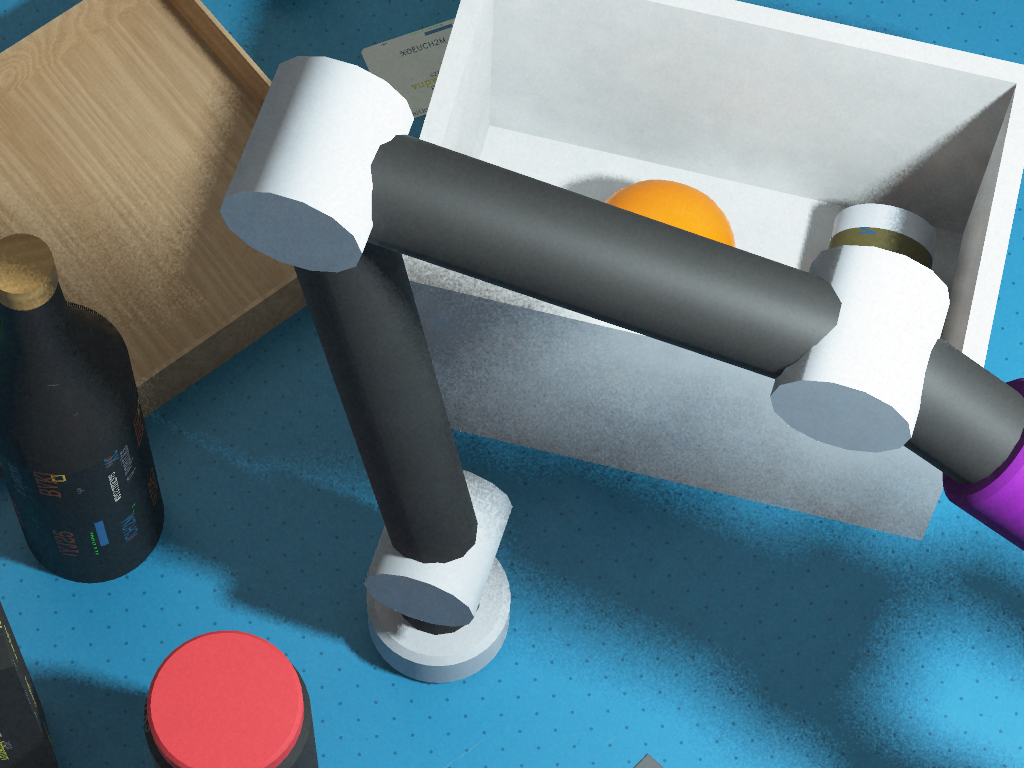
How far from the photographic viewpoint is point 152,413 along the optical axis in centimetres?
157.8

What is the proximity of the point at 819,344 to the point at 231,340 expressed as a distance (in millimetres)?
529

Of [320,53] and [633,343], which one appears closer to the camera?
[633,343]

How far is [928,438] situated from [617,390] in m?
0.35

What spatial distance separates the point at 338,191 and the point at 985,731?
592 mm

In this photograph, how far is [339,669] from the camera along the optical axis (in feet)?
4.99

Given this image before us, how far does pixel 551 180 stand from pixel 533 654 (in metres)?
0.28

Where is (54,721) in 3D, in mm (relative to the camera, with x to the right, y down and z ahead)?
(-239, 176, 1504)

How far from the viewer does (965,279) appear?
1519 millimetres

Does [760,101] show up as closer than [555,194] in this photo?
No

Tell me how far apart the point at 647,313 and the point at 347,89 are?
144 millimetres

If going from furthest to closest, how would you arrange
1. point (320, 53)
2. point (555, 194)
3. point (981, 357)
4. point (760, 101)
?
point (320, 53), point (760, 101), point (981, 357), point (555, 194)

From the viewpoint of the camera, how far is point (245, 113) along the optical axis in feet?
5.43

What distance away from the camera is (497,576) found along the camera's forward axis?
59.28 inches

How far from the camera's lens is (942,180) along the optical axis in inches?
62.42

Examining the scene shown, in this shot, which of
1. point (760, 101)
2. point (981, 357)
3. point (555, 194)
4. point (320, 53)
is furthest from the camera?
point (320, 53)

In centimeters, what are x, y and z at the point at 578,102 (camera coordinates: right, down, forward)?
(3.7, -15.7, 160.7)

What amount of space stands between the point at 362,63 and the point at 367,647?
14.08 inches

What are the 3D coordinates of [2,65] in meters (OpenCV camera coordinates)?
(-0.288, -0.180, 1.630)

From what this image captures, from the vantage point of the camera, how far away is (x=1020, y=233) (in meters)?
1.64

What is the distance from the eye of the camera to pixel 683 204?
5.069 ft

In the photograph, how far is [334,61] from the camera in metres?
1.10

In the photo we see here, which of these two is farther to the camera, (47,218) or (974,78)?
(47,218)
